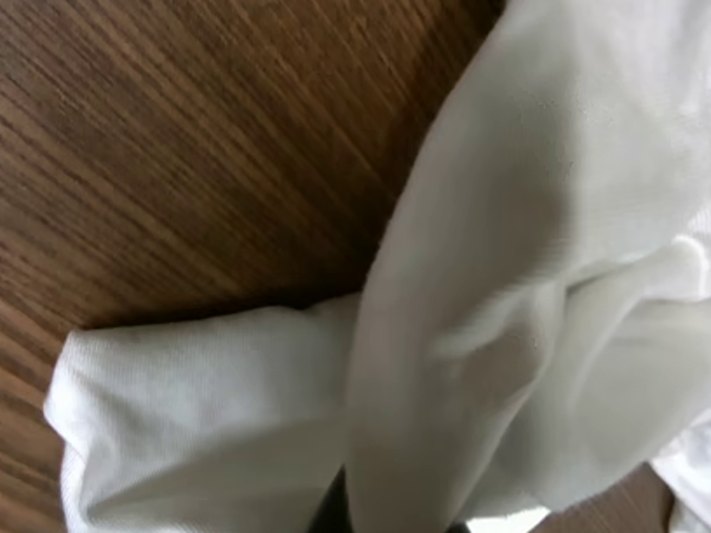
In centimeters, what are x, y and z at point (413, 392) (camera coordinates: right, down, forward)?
(1.1, 2.3, 10.0)

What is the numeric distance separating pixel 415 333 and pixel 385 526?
4.1cm

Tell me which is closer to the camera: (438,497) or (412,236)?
(438,497)

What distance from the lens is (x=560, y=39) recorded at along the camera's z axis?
0.103 metres

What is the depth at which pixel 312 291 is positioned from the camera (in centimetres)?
12.3

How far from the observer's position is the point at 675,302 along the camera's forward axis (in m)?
0.148

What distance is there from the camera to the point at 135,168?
99 mm

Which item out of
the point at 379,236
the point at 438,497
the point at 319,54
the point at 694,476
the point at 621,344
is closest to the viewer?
the point at 438,497

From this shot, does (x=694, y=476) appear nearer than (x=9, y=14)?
No

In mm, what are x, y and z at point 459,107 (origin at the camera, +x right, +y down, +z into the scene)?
(20, -30, 105)

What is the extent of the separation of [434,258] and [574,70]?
1.72 inches

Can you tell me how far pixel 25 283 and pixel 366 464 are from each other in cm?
6.8

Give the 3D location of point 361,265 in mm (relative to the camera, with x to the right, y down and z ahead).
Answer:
(2, 0, 124)

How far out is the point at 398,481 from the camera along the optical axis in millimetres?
79

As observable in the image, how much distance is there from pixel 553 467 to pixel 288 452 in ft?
0.213

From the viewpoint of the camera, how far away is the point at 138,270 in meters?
0.108

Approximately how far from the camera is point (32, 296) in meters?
0.104

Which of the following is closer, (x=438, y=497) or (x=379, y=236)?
(x=438, y=497)

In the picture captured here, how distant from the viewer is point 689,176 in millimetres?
121

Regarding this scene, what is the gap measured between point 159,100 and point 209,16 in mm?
16

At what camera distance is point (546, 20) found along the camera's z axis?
0.102 metres

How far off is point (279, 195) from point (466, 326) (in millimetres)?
43

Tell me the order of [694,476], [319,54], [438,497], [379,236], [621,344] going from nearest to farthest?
1. [438,497]
2. [319,54]
3. [379,236]
4. [621,344]
5. [694,476]
